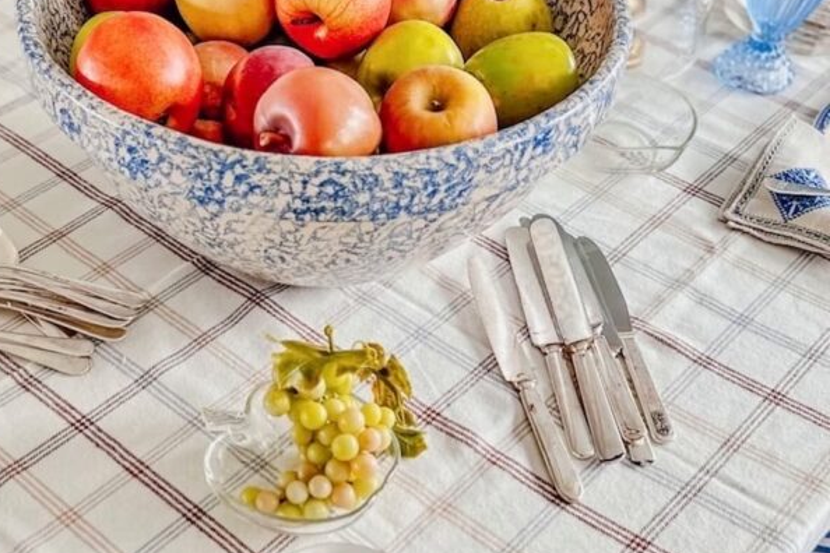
What is the depth value of the silver knife near (609,360)? I need it in mm.

937 millimeters.

Estimate the camera's range to the blue and white spongeware bowl near (317,190). I need it in mm.

825 millimeters.

